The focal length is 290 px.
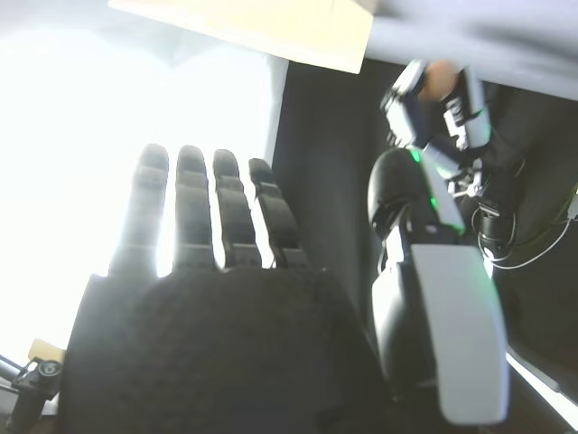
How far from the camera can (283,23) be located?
9.04 inches

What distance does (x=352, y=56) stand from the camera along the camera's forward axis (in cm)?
28.7

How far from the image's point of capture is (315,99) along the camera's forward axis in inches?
31.98

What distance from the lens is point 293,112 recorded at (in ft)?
2.717

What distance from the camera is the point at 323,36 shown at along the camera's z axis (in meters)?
0.254

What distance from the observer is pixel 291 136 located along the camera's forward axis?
0.836 meters

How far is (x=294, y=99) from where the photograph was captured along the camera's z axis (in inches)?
32.44
